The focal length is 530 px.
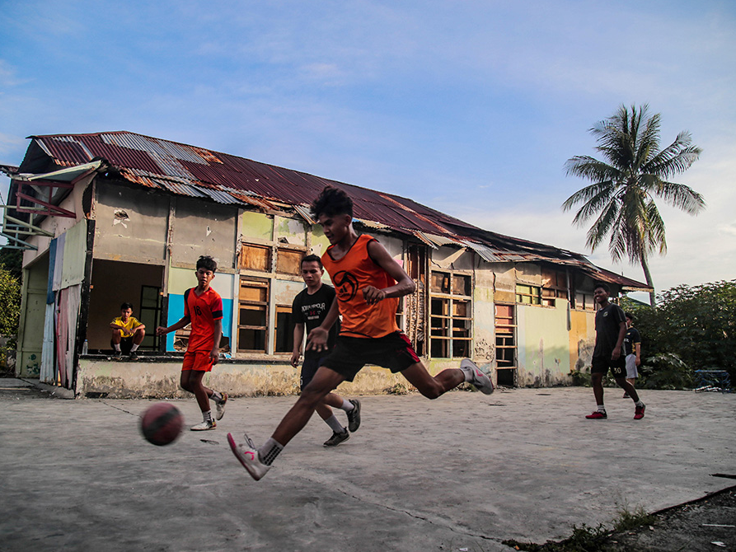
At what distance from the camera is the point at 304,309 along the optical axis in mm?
5817

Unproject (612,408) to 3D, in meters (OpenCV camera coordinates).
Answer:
(4.54, 2.45, 9.99)

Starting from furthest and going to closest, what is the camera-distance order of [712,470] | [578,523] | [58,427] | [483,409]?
[483,409]
[58,427]
[712,470]
[578,523]

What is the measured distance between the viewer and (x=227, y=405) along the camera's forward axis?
9.37 metres

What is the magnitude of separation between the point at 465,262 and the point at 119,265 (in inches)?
427

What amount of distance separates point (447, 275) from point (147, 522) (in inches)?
544

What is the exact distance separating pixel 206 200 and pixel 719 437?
31.6 feet

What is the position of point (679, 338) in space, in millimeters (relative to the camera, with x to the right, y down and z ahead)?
(10954, 2188, 19027)

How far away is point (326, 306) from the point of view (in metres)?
5.67

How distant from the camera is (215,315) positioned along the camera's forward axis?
20.0 feet

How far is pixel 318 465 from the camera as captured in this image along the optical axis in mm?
4259

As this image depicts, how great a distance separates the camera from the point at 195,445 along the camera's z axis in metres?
5.02

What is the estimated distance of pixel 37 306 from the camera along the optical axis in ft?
50.4

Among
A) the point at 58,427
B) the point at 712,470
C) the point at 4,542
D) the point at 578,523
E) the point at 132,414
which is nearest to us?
the point at 4,542

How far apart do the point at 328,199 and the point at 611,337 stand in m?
5.99

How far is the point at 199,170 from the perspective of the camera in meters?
13.3

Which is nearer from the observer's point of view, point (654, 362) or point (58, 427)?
point (58, 427)

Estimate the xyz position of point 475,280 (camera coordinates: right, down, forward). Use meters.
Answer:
(3.37, 0.14, 16.70)

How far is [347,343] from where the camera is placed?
3807 mm

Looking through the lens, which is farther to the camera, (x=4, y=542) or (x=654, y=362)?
(x=654, y=362)

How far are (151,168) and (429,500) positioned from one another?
10622mm

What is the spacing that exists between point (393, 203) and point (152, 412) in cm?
1548

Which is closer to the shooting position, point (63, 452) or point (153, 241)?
point (63, 452)
